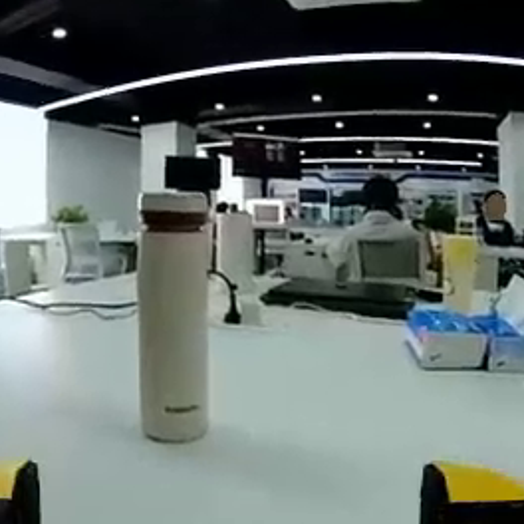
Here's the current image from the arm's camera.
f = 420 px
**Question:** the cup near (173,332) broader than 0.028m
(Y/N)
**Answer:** Y.

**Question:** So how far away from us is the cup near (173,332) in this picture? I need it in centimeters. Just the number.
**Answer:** 35.9

